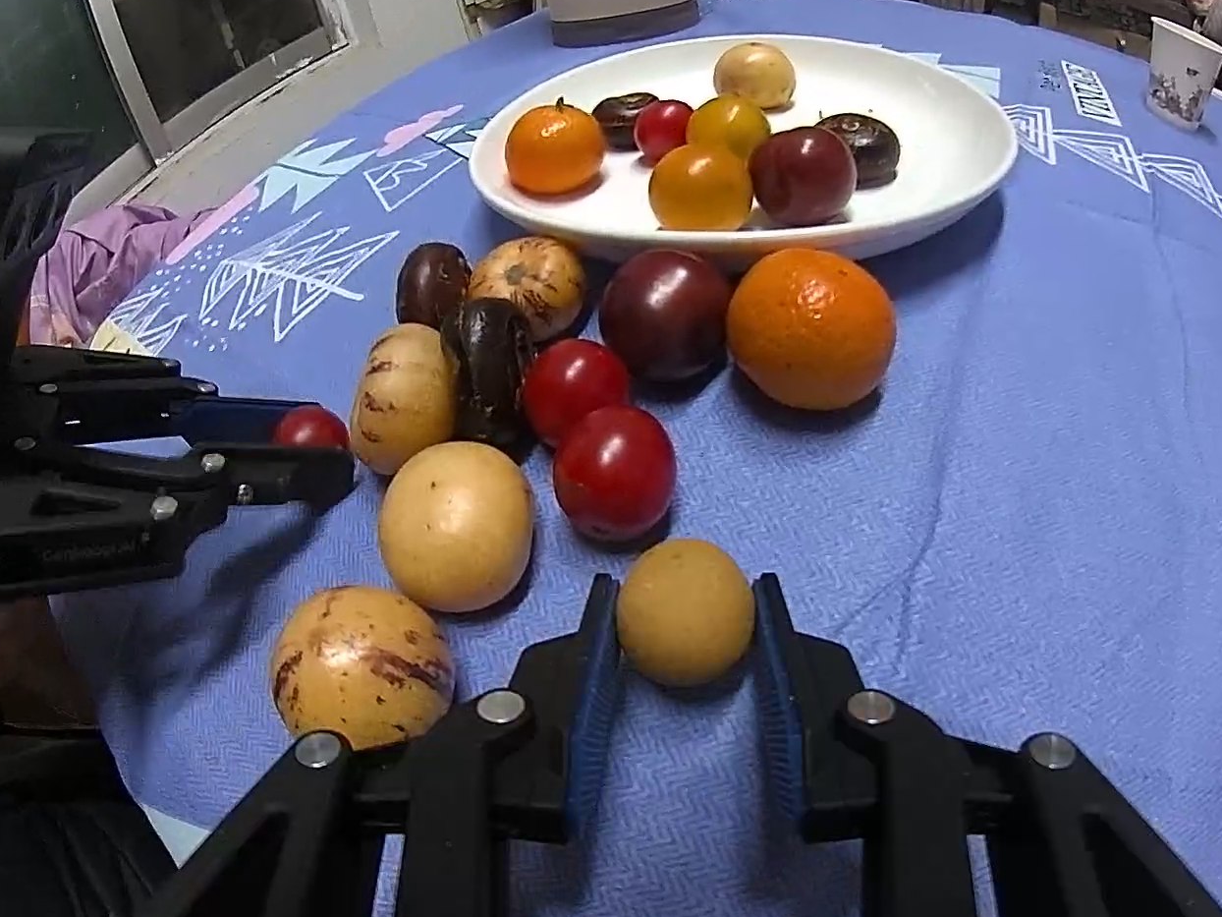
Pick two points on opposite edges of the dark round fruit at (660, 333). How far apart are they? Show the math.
Actual size ≈ 3.8 cm
Edge pixels: (654, 380), (672, 250)
Size in the image = √((672 - 654)² + (380 - 250)²) = 131 px
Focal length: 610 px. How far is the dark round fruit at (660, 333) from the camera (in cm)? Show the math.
Distance = focal length · actual size / size in the image = 610 · 3.8 / 131 = 17.7 cm
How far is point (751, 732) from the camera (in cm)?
11.9
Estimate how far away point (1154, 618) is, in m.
0.117
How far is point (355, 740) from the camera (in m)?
0.102
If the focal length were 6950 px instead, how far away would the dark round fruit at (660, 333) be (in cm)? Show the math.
Distance = focal length · actual size / size in the image = 6950 · 3.8 / 131 = 201.6 cm
